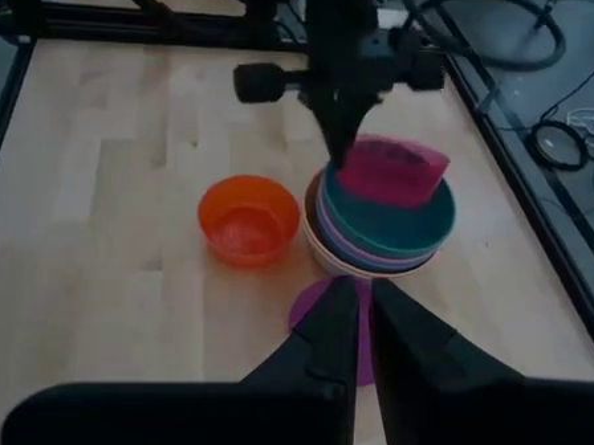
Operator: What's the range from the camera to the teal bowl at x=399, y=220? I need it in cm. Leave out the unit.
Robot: 47
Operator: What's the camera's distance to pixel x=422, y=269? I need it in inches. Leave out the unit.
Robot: 22
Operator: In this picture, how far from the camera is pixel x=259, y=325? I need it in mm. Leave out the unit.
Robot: 478
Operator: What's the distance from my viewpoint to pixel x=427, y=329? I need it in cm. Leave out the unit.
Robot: 7
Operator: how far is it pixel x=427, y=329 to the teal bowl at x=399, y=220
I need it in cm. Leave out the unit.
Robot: 41
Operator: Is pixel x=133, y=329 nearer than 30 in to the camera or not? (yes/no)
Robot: Yes.
